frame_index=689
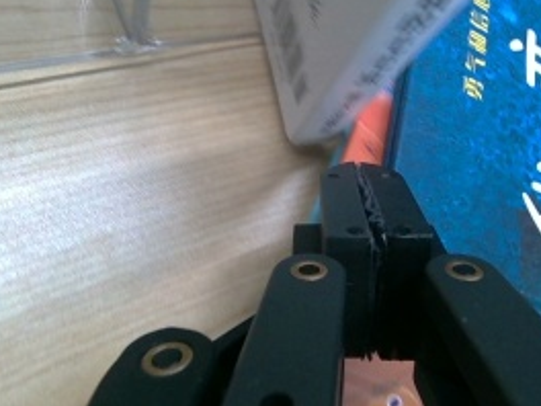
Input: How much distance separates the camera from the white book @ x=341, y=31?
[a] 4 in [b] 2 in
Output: a
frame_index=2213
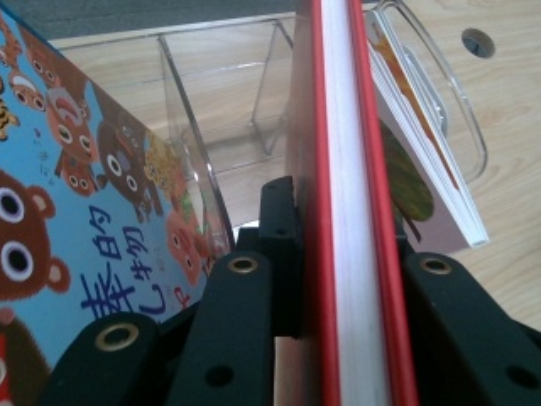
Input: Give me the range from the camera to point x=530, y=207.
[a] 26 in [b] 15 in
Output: b
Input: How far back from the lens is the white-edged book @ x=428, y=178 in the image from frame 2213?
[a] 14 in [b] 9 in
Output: b
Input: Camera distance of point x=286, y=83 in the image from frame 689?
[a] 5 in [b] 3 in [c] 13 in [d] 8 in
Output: a
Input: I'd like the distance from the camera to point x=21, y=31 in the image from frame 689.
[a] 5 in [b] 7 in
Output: a
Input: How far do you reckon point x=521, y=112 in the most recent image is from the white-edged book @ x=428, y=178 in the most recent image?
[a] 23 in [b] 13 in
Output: b
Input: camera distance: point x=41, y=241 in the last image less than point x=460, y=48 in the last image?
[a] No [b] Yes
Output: b
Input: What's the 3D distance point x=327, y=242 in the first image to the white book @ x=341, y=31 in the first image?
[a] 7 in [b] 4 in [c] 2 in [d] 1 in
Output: c
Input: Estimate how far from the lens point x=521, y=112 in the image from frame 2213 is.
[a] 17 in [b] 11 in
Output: a
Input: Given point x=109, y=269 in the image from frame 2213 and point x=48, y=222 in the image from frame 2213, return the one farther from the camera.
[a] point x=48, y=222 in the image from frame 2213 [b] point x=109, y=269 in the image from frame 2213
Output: b
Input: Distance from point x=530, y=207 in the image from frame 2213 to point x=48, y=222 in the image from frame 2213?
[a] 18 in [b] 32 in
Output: a
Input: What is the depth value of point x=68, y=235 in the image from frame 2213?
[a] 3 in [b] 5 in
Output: b
